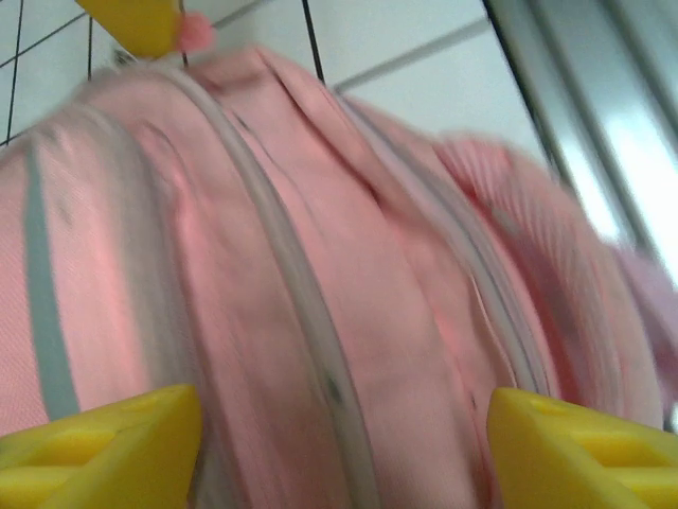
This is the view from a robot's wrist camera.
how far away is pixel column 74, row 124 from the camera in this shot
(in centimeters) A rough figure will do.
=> The depth is 14 cm.
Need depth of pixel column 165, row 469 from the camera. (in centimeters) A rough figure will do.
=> About 8 cm from the camera.
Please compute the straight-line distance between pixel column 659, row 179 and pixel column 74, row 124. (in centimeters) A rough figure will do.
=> 22 cm
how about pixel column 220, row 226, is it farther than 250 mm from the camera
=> nope
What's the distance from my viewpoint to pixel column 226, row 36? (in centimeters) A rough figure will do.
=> Somewhere near 30 cm.
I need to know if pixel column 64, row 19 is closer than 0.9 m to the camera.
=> yep
